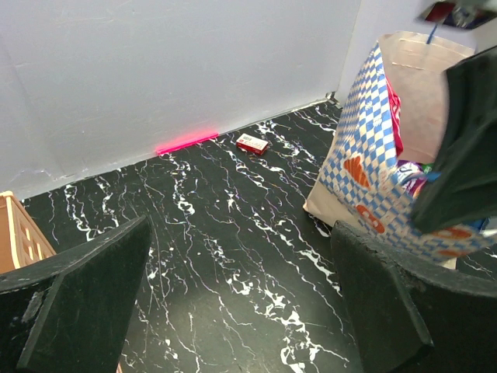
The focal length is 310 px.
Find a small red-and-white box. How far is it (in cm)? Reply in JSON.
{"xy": [254, 143], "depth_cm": 71.8}
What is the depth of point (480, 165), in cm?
20.0
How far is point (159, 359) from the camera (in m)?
0.398
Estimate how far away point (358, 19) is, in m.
0.795
